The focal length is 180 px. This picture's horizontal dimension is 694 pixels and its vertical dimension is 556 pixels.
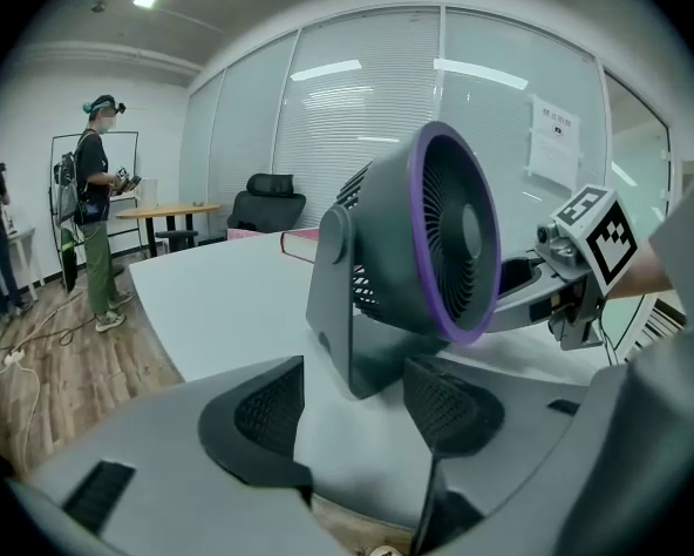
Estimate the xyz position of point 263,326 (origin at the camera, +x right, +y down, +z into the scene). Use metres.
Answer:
(-0.089, 0.052, 0.177)

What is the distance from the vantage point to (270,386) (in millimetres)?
62

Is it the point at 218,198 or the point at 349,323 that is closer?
the point at 349,323

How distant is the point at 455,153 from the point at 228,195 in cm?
201.4

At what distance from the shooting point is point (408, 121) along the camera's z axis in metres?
0.735

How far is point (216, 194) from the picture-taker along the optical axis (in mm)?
1570

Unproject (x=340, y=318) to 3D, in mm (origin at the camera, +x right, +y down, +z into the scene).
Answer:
(-4, 26, 111)

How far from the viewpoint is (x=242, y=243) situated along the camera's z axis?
421 mm

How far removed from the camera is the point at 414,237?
0.070 meters

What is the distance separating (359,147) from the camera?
2.936ft

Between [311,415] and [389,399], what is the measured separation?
6.0cm

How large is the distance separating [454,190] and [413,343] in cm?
15.3

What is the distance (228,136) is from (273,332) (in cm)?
211.8

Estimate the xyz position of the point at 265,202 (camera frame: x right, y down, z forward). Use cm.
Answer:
(-54.3, -49.8, 106.7)

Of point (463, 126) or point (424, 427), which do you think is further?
point (463, 126)

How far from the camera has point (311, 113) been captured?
3.030 ft

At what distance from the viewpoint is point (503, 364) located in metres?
0.153

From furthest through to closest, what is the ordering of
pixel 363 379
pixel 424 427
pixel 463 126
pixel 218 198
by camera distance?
pixel 218 198, pixel 463 126, pixel 363 379, pixel 424 427

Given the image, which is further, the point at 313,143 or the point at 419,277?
the point at 313,143

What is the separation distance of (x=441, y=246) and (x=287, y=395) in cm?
12.4

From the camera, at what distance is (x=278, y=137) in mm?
1077

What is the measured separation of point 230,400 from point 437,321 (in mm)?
90

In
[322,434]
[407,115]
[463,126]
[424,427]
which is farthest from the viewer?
[407,115]
